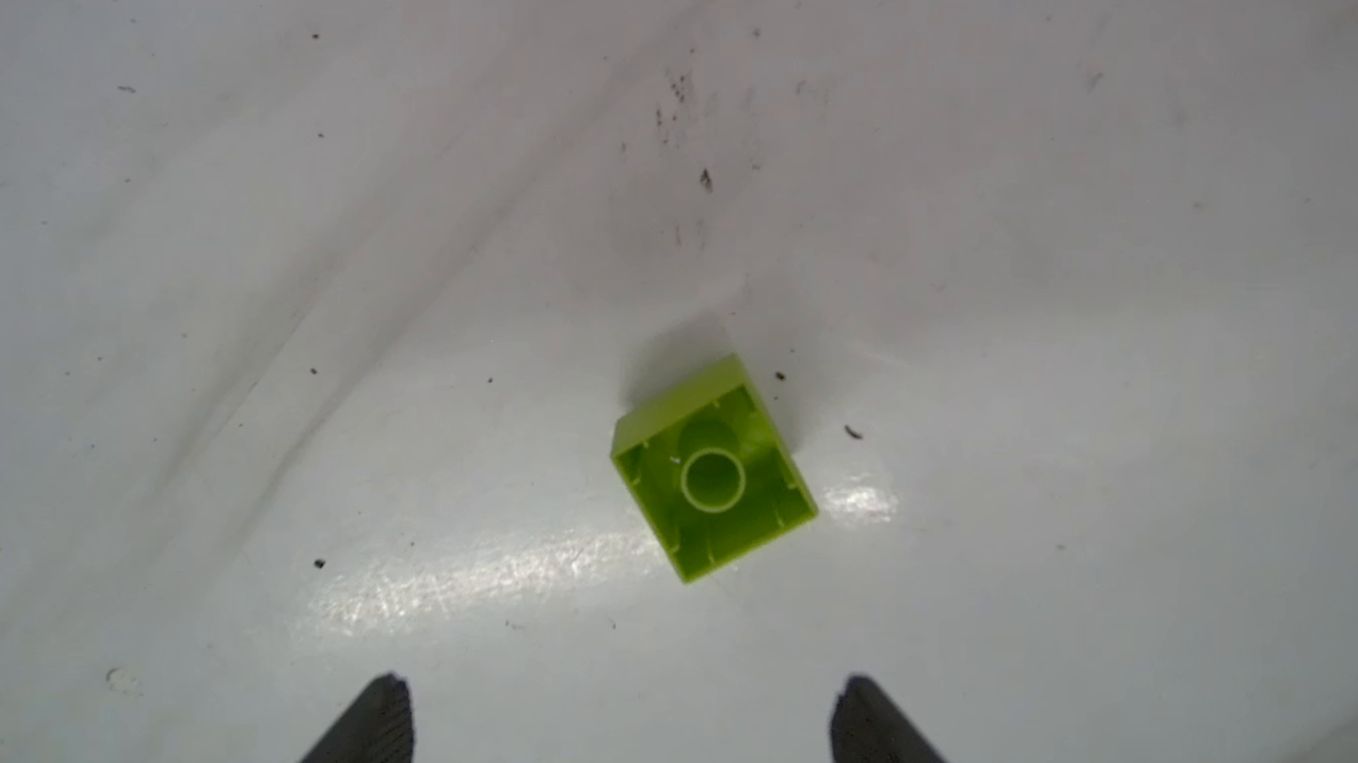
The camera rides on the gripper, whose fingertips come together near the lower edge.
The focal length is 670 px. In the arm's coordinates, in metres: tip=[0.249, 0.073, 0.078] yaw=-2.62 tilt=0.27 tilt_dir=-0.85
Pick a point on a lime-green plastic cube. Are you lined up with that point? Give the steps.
Lime-green plastic cube: at (703, 463)
Going straight down, the gripper lands at: (640, 507)
Offset right in the image ≈ 0.014 m
Offset up in the image ≈ 0.017 m
Image right, in the arm's axes = (cos(yaw), sin(yaw)) = (cos(-2.62), sin(-2.62)) = (-0.867, -0.498)
Image up, in the arm's axes = (-sin(yaw), cos(yaw)) = (0.498, -0.867)
Move = offset right × image right + offset up × image up = 0.014 × (-0.867, -0.498) + 0.017 × (0.498, -0.867) = (-0.004, -0.022) m
Target = tip + move = (0.249, 0.073) + (-0.004, -0.022) = (0.245, 0.051) m
Distance to move = √((-0.004)² + (-0.022)²) = 0.022 m
Lined up (within 0.02 m)? 0.022 ≥ 0.02, so no
